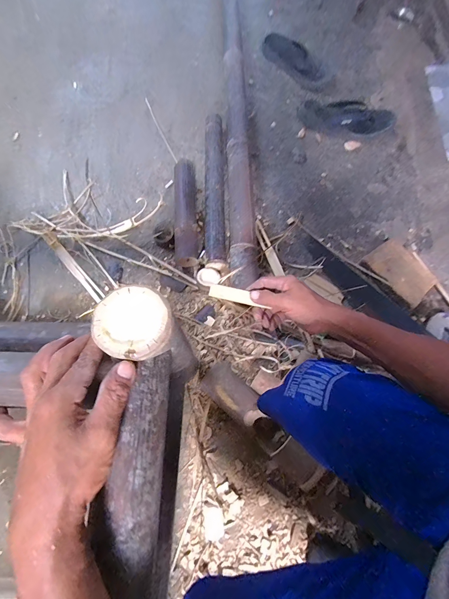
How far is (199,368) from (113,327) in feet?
1.437

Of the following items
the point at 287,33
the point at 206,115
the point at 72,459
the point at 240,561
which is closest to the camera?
the point at 72,459

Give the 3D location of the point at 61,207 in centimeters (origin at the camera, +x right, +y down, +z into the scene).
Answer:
(-46.7, -26.4, 81.0)

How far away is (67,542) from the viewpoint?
19.7cm

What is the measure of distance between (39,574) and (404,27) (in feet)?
5.113

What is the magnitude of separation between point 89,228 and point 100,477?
0.696m

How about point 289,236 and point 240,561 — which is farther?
point 289,236

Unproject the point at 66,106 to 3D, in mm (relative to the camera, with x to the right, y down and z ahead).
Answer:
(-497, -609, 893)

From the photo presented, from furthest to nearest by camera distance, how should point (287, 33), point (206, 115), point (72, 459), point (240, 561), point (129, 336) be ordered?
point (287, 33) → point (206, 115) → point (240, 561) → point (129, 336) → point (72, 459)

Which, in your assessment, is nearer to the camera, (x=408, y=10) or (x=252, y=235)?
(x=252, y=235)

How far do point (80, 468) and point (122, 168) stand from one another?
2.752 feet

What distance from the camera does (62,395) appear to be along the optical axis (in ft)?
0.756

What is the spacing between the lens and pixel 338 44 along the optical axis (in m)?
0.943

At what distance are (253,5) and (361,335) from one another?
1316 mm

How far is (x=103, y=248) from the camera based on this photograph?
758mm

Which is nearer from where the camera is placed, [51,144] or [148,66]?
[51,144]

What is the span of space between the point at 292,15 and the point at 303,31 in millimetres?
112

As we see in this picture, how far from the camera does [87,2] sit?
1.027 metres

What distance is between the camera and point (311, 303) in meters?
0.425

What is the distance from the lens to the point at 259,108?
899 millimetres

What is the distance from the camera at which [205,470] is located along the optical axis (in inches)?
24.29

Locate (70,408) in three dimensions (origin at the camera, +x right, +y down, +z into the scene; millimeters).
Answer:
(-125, 88, 230)

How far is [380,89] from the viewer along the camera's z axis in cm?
89.6
